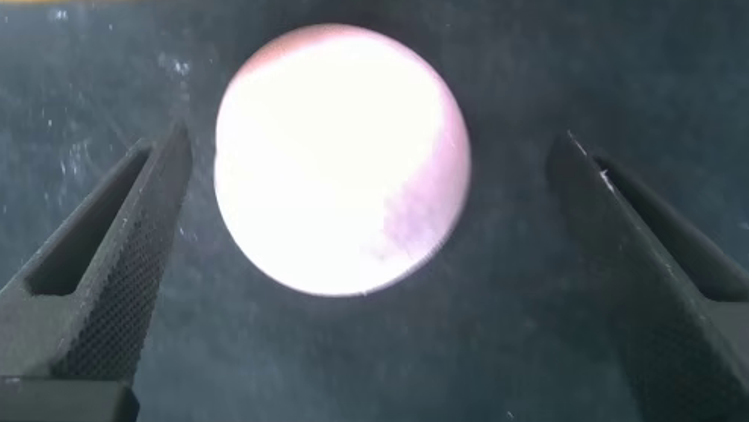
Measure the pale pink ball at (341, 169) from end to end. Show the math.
Physical size ~ 6.5 cm
Edge pixels: (341, 26), (341, 295)
Size in the image = 295 - 26 = 269 px
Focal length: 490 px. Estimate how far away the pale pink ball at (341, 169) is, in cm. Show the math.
Depth = focal length * physical size / size in the image = 490 * 6.5 / 269 = 11.8 cm
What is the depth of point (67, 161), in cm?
15.8
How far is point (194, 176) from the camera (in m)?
0.16
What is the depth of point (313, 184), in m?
0.11
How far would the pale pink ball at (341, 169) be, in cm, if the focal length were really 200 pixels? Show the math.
Depth = focal length * physical size / size in the image = 200 * 6.5 / 269 = 4.8 cm
